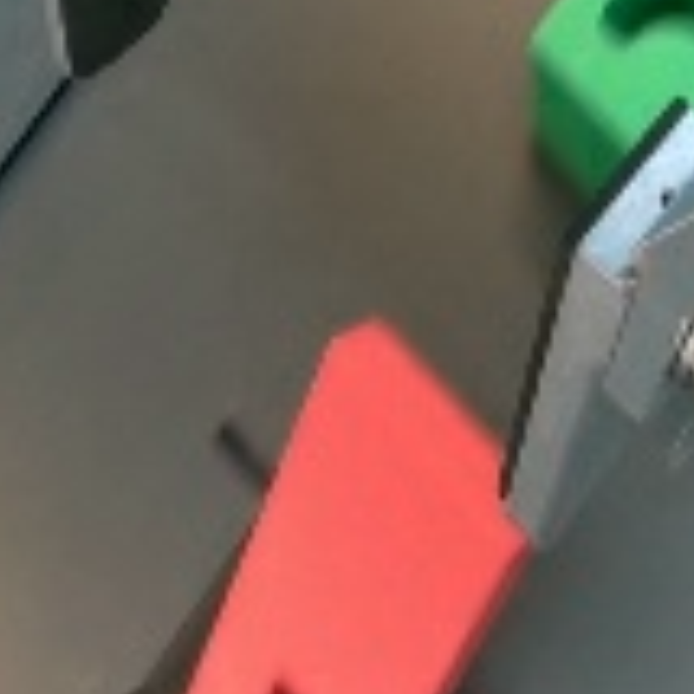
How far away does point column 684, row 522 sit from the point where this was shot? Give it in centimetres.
Point column 684, row 522 sits about 35.2 centimetres away.

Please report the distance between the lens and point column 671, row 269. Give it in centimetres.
It's 10.8 centimetres away.

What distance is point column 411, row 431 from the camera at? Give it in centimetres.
Around 25.8 centimetres.

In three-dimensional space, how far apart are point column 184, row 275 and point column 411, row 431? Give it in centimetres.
About 17.6 centimetres apart.

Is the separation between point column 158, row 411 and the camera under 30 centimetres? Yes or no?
No

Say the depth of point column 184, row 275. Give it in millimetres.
About 409 millimetres.

